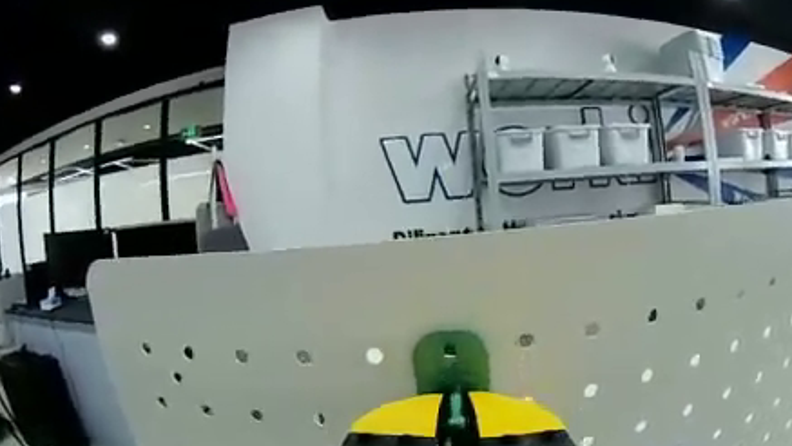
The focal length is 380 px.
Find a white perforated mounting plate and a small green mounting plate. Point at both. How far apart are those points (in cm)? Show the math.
White perforated mounting plate: pixel (718, 350), depth ≈ 13.2 cm
Small green mounting plate: pixel (452, 363), depth ≈ 12.1 cm
Offset in the image plane ≈ 11.9 cm
Depth offset = 13.2 - 12.1 = 1.1 cm
Total distance = √(offset in the image plane² + depth offset²) = √(11.9² + 1.1²) = 12.0 cm
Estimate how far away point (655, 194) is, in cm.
262.2
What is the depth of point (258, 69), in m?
2.23
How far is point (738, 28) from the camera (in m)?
2.79
